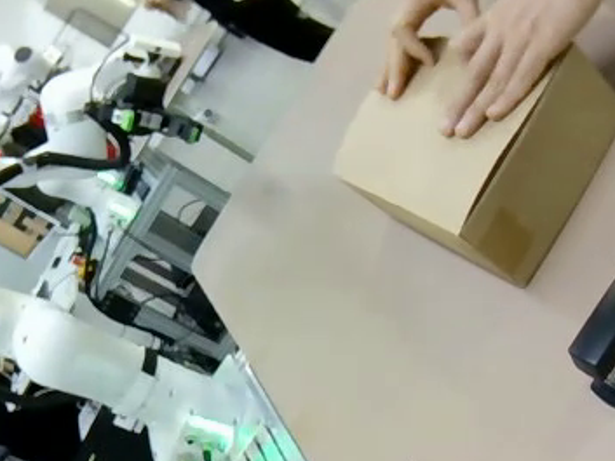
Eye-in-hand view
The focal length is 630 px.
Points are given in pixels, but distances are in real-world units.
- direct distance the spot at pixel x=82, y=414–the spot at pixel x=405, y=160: 2541 mm
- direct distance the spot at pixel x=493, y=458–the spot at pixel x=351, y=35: 819 mm
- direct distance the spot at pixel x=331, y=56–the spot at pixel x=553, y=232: 694 mm
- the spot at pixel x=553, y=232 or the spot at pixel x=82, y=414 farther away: the spot at pixel x=82, y=414
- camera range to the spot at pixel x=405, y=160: 557 mm
